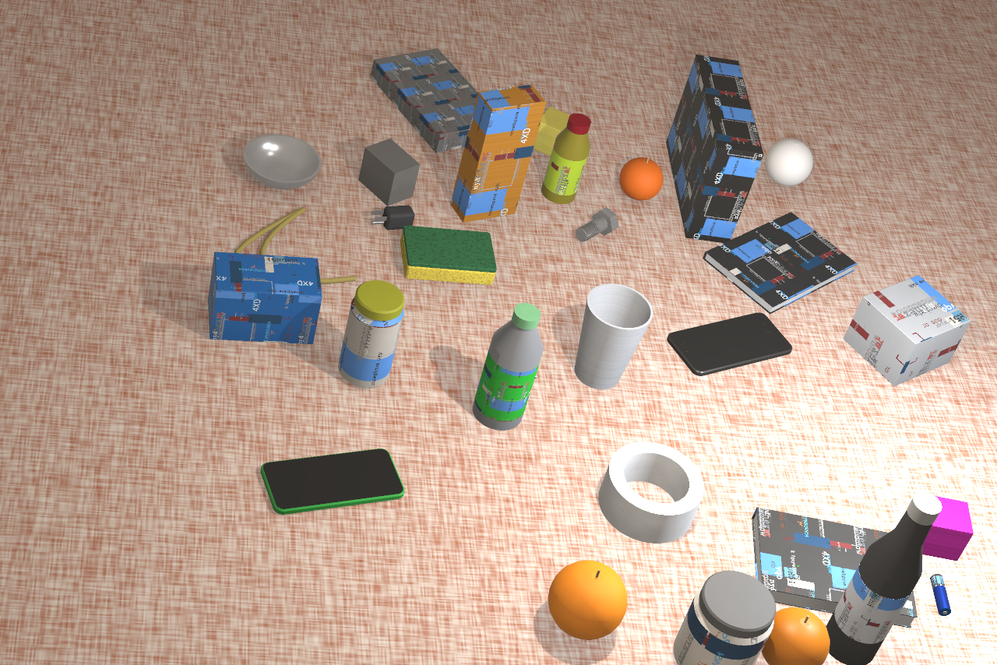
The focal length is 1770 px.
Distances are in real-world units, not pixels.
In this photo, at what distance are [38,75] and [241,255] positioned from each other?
0.500 meters

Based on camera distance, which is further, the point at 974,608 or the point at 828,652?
the point at 974,608

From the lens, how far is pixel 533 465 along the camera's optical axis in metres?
2.012

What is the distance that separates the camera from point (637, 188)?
2.394 meters

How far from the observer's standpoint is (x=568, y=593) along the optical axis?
1798 millimetres

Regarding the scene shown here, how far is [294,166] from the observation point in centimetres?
231.5

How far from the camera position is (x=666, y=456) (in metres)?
1.999

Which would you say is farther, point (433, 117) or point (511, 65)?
point (511, 65)

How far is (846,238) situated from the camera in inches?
97.13

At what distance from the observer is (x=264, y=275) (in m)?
2.034

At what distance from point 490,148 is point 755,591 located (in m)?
0.714

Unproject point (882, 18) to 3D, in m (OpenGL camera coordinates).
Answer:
(0.642, 0.526, -2.954)

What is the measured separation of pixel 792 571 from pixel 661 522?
0.510ft

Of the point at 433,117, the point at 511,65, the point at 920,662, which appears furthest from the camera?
the point at 511,65

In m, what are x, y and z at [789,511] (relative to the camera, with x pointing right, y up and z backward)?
(0.337, -0.208, -2.044)

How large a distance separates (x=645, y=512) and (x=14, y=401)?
69.7 cm

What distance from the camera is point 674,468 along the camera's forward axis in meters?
2.000
